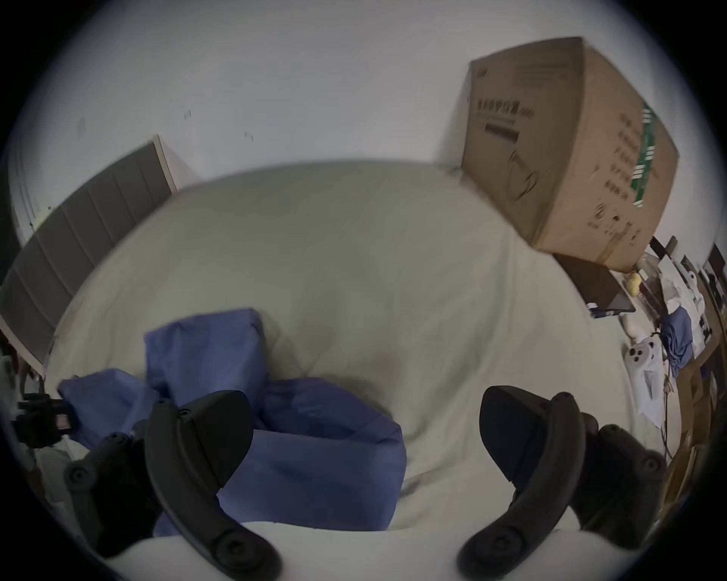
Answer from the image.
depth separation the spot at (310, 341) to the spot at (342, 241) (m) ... 0.130
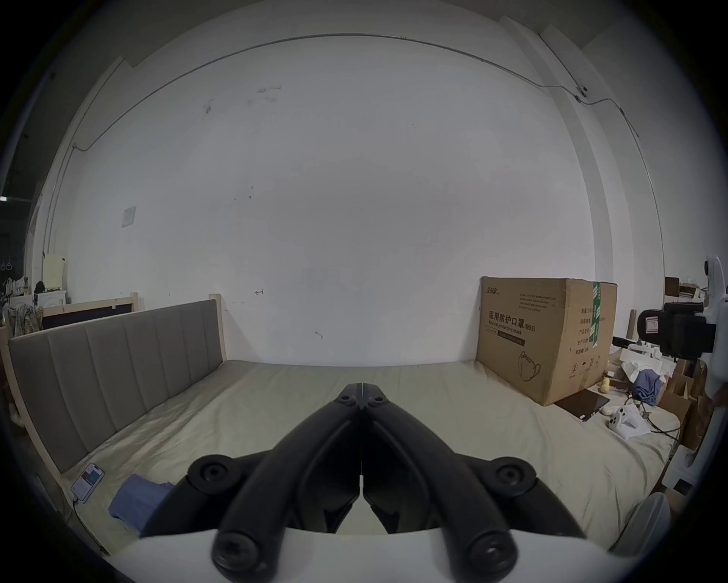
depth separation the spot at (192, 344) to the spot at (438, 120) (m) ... 0.292
